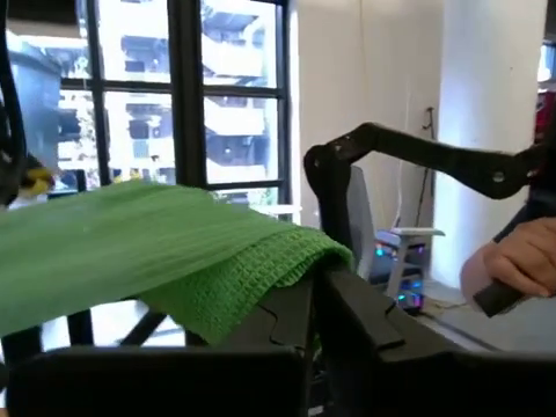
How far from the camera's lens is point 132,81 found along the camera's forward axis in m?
2.89

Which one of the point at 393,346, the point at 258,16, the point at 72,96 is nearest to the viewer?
the point at 393,346

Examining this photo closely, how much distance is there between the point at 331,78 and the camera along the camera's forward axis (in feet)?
10.60

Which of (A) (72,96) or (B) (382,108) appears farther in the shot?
(B) (382,108)

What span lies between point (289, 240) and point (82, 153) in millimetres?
3122

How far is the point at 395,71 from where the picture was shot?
10.723 ft

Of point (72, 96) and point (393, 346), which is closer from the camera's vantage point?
point (393, 346)

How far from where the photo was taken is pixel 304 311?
72 millimetres

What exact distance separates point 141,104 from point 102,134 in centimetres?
38.1

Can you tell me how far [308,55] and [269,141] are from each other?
0.80m

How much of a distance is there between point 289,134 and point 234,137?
1.571 feet

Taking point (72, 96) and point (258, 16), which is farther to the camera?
point (258, 16)

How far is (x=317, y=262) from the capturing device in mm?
94

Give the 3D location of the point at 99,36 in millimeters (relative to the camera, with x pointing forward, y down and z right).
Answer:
(2790, -1295, -1350)

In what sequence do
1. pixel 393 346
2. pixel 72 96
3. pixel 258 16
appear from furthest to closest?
pixel 258 16
pixel 72 96
pixel 393 346

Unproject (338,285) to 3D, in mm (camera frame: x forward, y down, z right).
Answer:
(84, 17, 14)

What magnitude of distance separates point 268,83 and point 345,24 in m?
0.82

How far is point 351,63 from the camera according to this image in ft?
10.61

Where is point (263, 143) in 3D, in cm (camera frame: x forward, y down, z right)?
(332.9, -57.8, -13.0)

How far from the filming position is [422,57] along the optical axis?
3268 millimetres

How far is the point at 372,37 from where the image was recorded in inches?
127.02

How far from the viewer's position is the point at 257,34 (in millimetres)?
3192

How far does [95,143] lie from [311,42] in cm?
193.5
